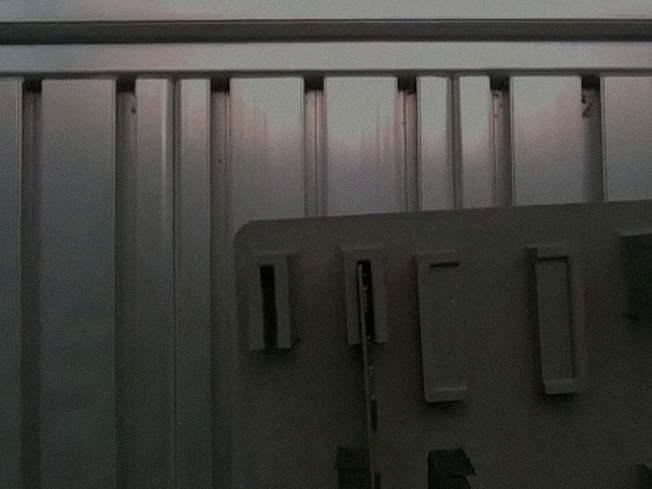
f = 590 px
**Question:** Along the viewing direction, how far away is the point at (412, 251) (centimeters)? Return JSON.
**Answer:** {"answer_cm": 23.5}

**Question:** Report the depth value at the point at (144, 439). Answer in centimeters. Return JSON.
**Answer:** {"answer_cm": 24.5}

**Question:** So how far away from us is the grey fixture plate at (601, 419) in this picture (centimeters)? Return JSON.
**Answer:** {"answer_cm": 23.1}

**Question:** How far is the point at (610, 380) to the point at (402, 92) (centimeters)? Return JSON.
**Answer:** {"answer_cm": 14.9}

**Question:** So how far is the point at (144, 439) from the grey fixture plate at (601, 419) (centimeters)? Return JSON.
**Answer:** {"answer_cm": 18.8}

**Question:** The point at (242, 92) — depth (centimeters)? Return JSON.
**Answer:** {"answer_cm": 25.1}

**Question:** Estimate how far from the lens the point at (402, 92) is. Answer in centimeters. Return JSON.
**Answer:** {"answer_cm": 25.2}

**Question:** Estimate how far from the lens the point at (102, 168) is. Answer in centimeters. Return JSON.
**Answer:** {"answer_cm": 25.3}

